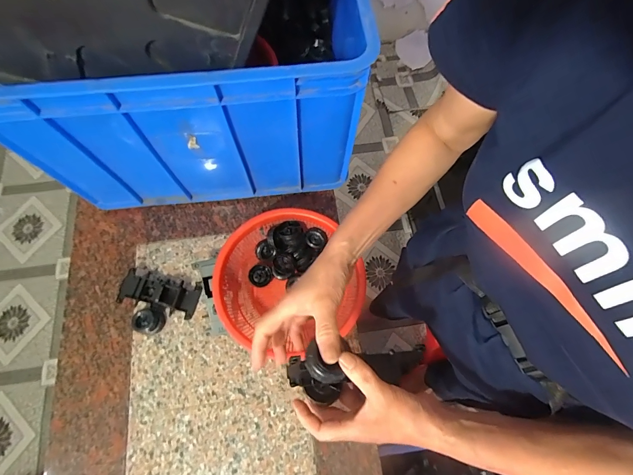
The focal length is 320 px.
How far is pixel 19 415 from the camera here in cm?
116.6

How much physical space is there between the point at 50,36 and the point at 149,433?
624 mm

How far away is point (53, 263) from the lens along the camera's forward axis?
134.7 cm

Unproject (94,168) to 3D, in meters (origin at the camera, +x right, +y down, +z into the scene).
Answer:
(-0.399, -0.123, 0.581)

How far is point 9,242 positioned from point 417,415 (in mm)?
1741

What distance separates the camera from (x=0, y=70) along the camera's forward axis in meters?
0.41

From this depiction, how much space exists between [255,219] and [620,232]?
1.745 feet

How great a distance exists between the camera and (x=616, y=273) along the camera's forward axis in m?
0.18

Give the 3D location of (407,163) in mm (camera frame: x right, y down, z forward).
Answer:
(110, -90, 391)

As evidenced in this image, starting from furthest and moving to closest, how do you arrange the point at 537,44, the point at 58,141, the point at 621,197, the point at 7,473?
the point at 7,473 → the point at 58,141 → the point at 537,44 → the point at 621,197

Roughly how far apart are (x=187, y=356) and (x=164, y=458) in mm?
171

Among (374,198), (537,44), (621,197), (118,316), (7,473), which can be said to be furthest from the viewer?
(7,473)

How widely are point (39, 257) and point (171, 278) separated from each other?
108.2cm

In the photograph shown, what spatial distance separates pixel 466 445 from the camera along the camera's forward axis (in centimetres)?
29.3

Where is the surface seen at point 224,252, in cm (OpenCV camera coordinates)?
(-17.3, 2.9, 60.8)

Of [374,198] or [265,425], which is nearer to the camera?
[374,198]

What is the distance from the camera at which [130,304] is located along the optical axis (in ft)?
2.17

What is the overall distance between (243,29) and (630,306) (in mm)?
448

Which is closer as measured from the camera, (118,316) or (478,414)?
(478,414)

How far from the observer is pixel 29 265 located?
1336mm

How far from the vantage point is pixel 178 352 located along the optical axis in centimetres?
63.2

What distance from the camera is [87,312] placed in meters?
0.65

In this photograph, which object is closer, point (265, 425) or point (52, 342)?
point (265, 425)
